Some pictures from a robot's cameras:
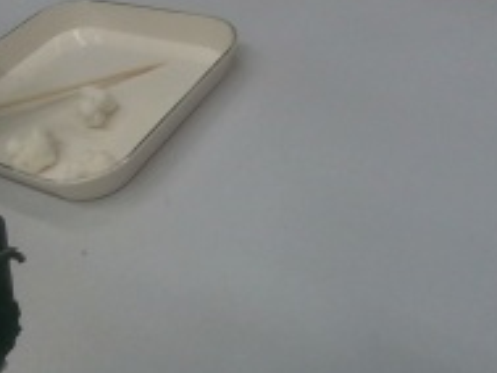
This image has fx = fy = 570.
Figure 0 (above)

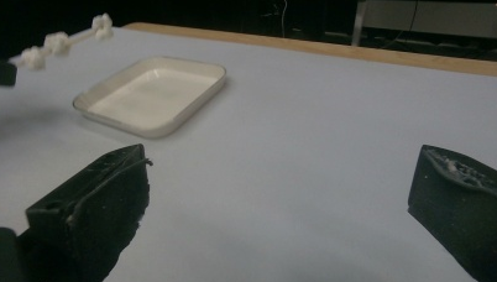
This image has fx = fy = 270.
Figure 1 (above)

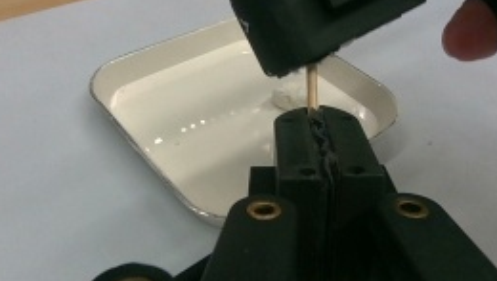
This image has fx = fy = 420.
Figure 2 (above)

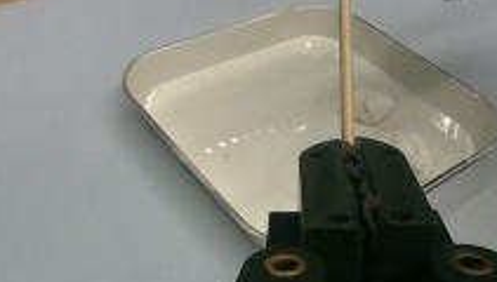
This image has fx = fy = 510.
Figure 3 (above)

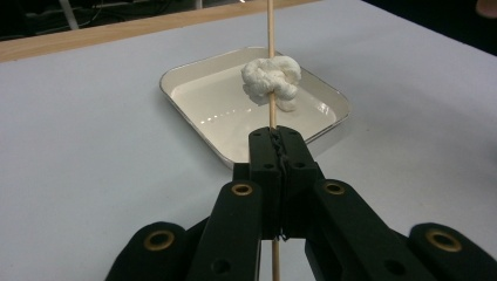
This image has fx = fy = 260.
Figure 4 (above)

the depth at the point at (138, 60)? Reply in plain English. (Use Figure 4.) The point at (138, 60) sits about 0.304 meters away.
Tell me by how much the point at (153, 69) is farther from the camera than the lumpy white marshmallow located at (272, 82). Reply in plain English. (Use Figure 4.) Roughly 0.152 meters.
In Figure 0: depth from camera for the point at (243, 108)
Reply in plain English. I'd say 0.305 meters.
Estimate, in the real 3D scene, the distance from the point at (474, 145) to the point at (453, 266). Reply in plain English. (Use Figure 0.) Roughly 0.072 meters.
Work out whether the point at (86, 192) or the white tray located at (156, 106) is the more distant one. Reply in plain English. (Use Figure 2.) It would be the white tray located at (156, 106).
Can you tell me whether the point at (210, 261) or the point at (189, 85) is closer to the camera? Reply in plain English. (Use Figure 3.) The point at (210, 261) sits closer.
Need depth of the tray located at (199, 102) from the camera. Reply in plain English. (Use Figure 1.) Around 0.308 meters.
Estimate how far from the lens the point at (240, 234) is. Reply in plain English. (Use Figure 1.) Close to 0.190 meters.
